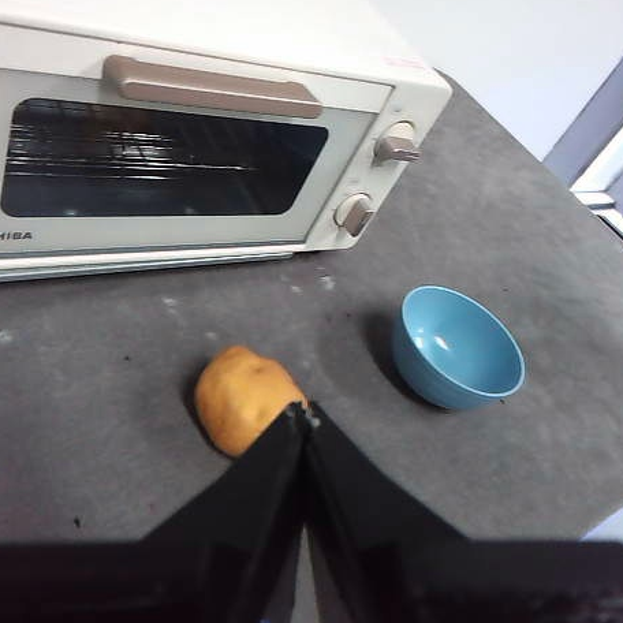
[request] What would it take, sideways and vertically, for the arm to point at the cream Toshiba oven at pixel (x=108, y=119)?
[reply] Left by 0.116 meters, up by 0.040 meters
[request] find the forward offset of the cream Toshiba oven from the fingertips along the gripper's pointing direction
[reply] 0.279 meters
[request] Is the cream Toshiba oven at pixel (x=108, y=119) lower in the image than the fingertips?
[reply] No
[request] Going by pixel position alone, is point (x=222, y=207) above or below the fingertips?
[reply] Above
